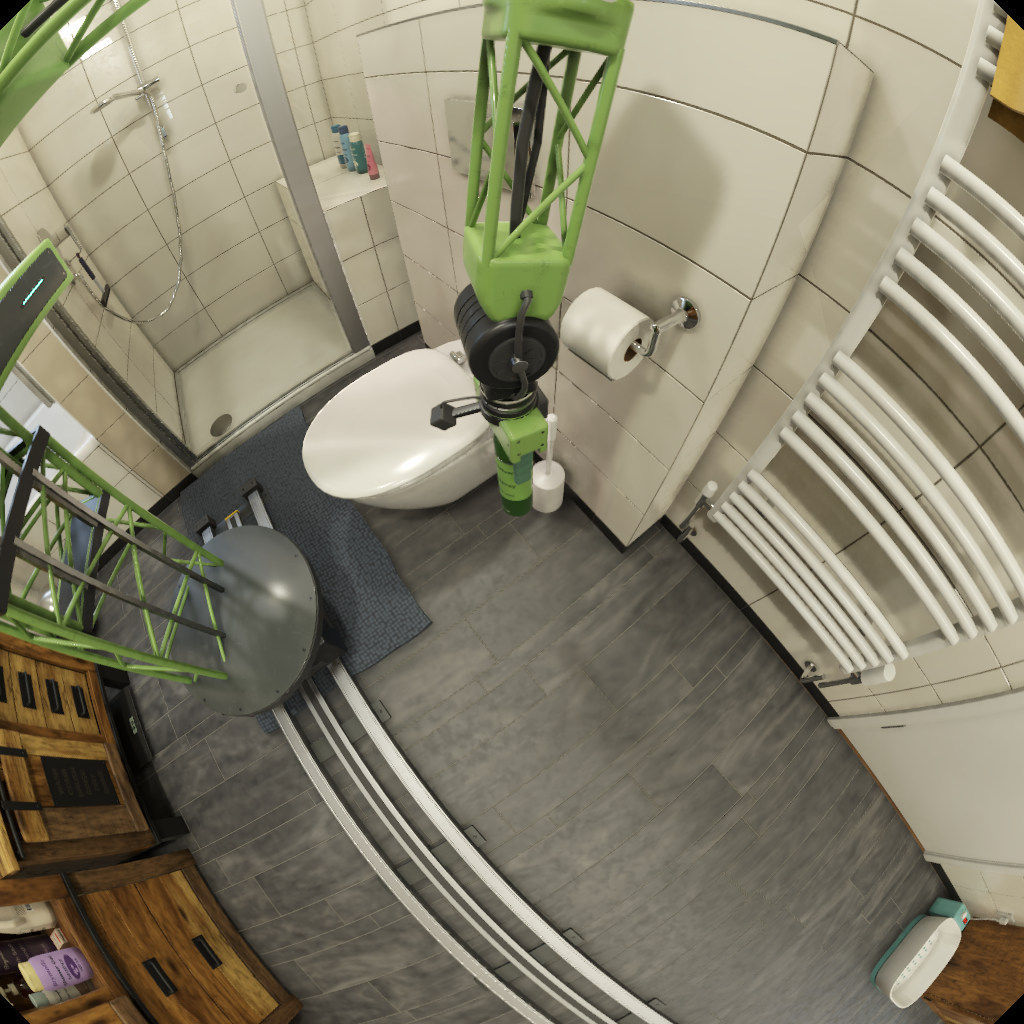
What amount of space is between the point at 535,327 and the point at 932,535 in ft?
1.924

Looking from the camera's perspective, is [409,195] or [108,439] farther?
[108,439]

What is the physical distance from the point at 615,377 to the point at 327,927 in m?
1.531

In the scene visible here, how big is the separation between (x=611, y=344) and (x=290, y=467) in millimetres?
1224

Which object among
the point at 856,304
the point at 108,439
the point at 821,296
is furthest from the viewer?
the point at 108,439

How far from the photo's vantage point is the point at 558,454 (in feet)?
3.750

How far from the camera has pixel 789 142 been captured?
231 millimetres

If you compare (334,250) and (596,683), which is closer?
(596,683)

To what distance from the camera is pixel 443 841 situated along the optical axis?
2.778 feet

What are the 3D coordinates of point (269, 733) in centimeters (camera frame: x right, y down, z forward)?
(-69.8, 63.7, 96.5)

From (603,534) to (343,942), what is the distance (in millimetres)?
1466

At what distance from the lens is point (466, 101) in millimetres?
484

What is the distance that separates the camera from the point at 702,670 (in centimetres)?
102.0

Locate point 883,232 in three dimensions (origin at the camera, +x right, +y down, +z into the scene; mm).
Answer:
(457, -344, 293)

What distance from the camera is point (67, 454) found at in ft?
1.429

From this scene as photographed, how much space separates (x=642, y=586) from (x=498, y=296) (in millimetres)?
987

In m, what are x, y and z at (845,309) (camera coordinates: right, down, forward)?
(0.465, -0.282, 0.414)

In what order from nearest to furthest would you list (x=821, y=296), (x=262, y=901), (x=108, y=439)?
1. (x=821, y=296)
2. (x=262, y=901)
3. (x=108, y=439)

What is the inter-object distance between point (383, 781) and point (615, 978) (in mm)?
890

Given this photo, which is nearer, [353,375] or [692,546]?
[692,546]

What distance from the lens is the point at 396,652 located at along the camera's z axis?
3.529 feet

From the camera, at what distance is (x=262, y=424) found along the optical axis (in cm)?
142.1

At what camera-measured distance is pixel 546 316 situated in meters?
0.333
